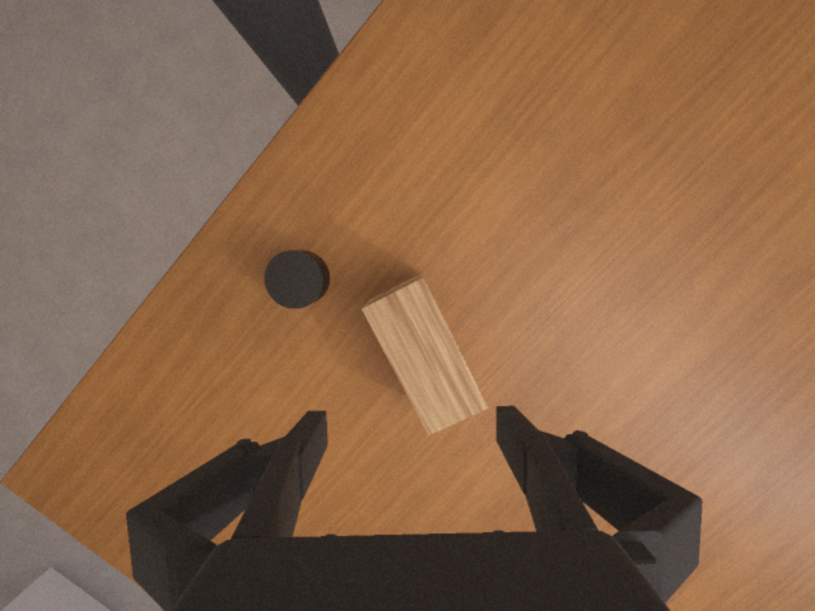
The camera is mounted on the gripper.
Quick check: fingertips to point 688,409, along the approach axis, how far?
Answer: Around 12.6 cm to go.
Let me know the depth of the block.
Answer: Maybe 23.8 cm.
Measure the sideways offset of the block from the jaws.
Answer: Looks like 0.9 cm to the right.
Moving forward 8 cm along where it's aimed, does the hand stay short of the cap? (yes/no)
Answer: yes
does point 294,287 fall within 30 cm of gripper tips
(yes/no)
Answer: yes
Should the TCP slide left or right to align with the cap?
Answer: I'm going with left.
if the hand moves 30 cm straight ahead, does it still fall short of point 481,335
(yes/no)
Answer: no
Operator question: how far should I jog the arm left/right and up/down to center on point 481,335?
Answer: Adjust 5.5 cm to the right and 1.6 cm up.
